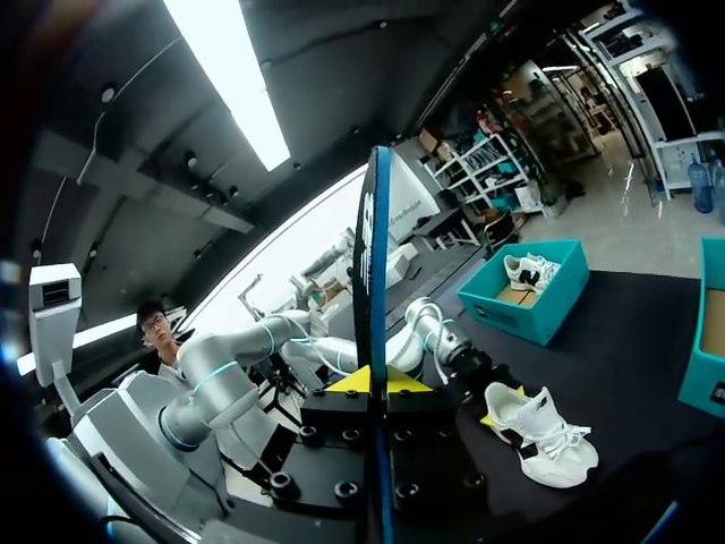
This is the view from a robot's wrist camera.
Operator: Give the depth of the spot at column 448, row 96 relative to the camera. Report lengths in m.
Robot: 3.398 meters.
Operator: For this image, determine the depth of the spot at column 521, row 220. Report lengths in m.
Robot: 3.231 meters.
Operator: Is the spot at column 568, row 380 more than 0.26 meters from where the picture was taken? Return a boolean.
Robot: True
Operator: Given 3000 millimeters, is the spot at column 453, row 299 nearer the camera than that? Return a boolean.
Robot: True
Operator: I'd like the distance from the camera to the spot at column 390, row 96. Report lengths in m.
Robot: 3.701 meters.
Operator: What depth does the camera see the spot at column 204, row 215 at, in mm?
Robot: 2603 millimeters.
